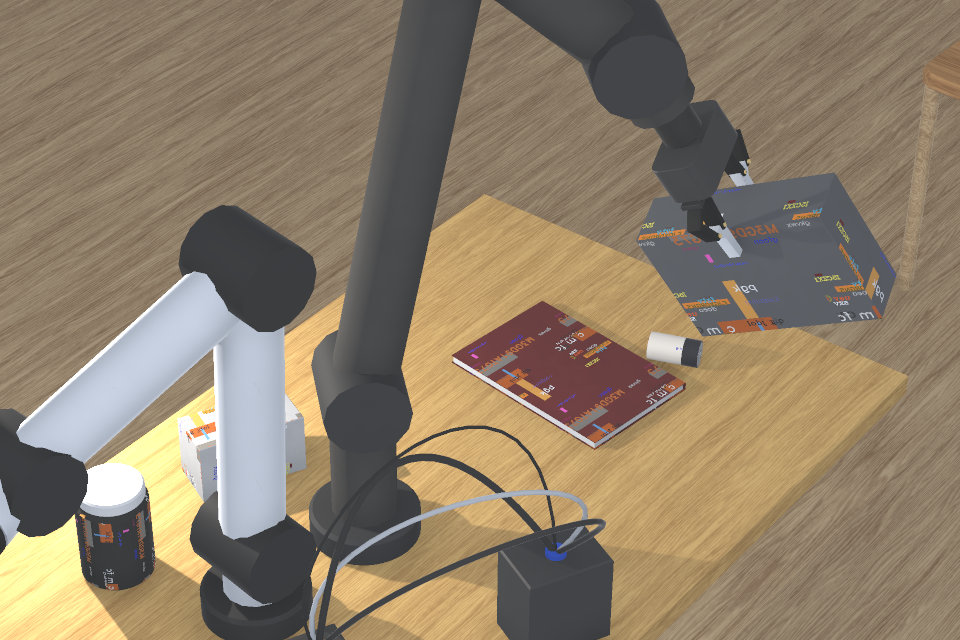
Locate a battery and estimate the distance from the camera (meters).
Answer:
[674,349], 2.743 meters

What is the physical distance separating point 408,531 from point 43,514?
44.1 centimetres

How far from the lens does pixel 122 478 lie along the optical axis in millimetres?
2408

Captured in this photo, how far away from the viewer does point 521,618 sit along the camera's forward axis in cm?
233.9

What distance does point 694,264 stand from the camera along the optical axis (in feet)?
7.885

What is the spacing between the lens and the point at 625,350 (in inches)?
108.93

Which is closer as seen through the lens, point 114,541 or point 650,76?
point 650,76

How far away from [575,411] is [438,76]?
0.624 m

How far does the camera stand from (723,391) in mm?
2723

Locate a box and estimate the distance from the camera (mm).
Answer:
(778, 262), 2353 mm

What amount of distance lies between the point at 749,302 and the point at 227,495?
57.3cm

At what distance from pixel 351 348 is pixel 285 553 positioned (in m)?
0.215

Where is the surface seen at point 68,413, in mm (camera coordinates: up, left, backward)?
(-87, 382, -2171)

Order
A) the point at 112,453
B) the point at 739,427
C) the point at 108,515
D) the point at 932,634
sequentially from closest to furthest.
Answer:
the point at 108,515
the point at 739,427
the point at 932,634
the point at 112,453

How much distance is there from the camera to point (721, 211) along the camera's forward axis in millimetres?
2365

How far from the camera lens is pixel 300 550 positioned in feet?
7.708

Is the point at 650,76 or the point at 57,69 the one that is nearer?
the point at 650,76

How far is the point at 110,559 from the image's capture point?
2.410 metres

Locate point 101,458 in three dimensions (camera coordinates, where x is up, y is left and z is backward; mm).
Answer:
(-232, 633, -3909)
